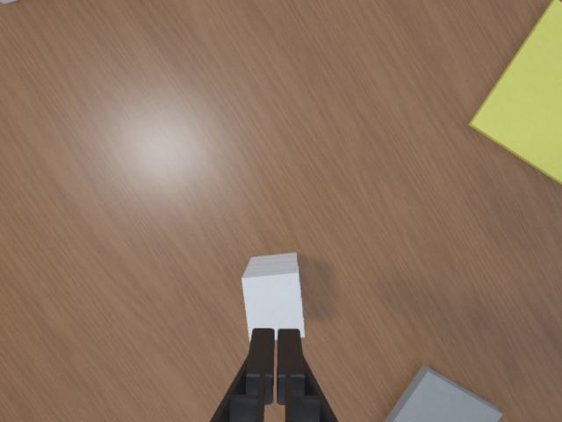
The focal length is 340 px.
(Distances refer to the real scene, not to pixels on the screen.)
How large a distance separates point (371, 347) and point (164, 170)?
0.20 meters

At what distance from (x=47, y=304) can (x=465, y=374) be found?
0.33 metres

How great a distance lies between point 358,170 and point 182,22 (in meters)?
0.16

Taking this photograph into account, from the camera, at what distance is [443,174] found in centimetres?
24.5

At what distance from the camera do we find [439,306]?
0.26 m

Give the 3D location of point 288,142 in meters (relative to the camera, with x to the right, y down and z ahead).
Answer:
(0.005, -0.049, 0.246)

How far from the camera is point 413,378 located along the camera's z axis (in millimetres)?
263

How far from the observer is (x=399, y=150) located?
0.24 m

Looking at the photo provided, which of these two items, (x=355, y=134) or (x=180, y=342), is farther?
(x=180, y=342)

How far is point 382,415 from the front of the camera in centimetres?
26.7

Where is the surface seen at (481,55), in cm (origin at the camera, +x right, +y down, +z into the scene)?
(13.7, -10.6, 23.5)

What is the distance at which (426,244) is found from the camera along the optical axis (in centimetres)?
25.1

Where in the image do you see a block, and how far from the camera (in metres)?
[273, 293], 0.206 metres

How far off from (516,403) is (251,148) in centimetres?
27.8

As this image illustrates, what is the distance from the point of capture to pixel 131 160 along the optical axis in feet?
0.82

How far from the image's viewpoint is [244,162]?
0.25 metres

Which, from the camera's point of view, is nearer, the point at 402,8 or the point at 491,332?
the point at 402,8
